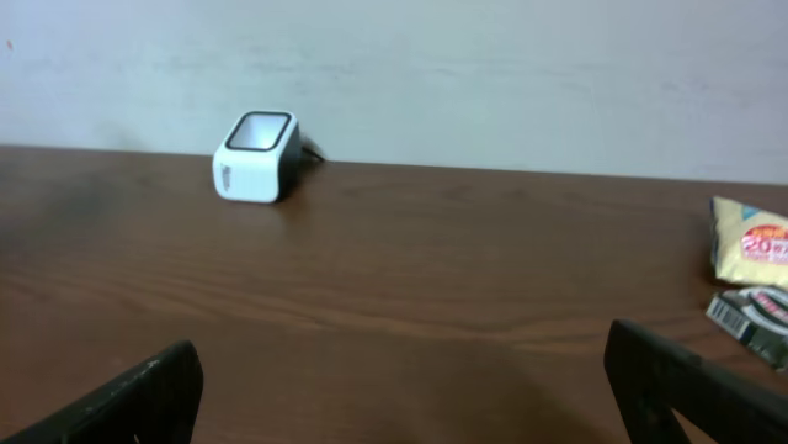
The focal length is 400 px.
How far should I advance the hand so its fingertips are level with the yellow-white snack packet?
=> About 0.258 meters, forward only.
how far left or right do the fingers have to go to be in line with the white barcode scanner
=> 0.165 meters to the left to line up with the white barcode scanner.
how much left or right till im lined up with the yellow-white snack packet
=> It's 0.331 meters to the right.
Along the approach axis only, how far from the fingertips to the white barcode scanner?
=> I'd say 0.411 meters.
